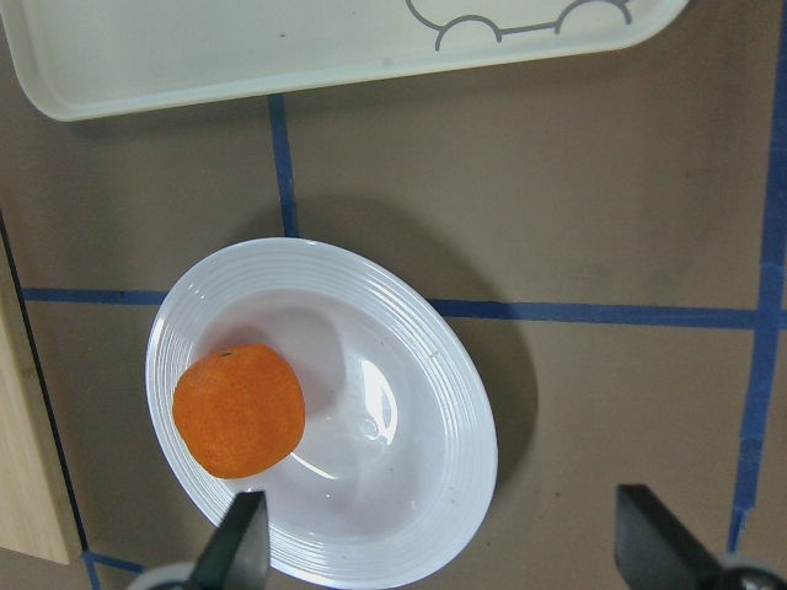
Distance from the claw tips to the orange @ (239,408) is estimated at 17.2 cm.
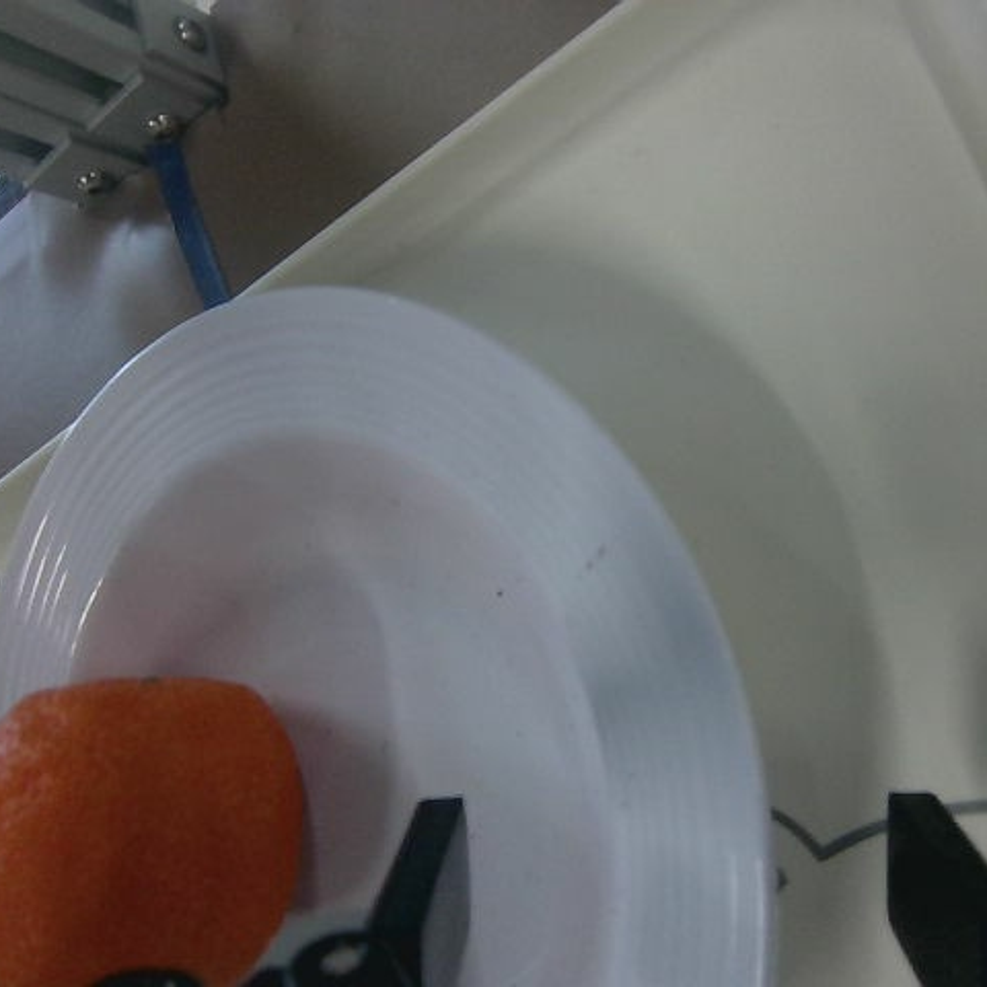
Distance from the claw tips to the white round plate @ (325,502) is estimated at 11.7 cm.
